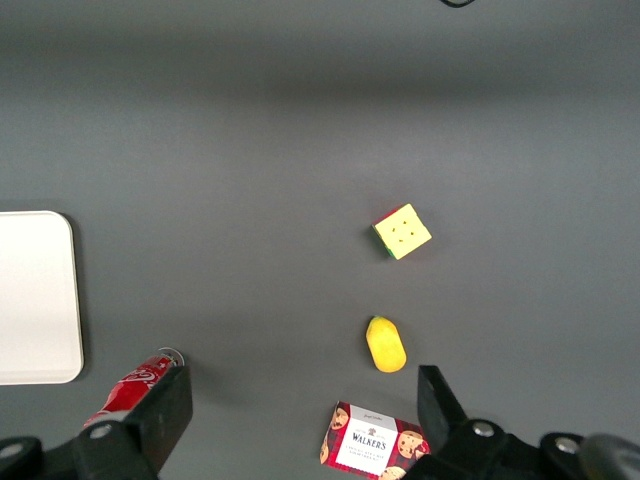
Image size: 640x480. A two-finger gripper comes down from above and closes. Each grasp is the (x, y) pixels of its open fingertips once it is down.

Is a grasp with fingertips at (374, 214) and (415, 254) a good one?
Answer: Yes

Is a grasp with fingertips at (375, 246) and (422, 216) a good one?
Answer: Yes

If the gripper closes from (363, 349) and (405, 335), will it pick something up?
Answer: Yes

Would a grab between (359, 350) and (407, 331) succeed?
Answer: Yes

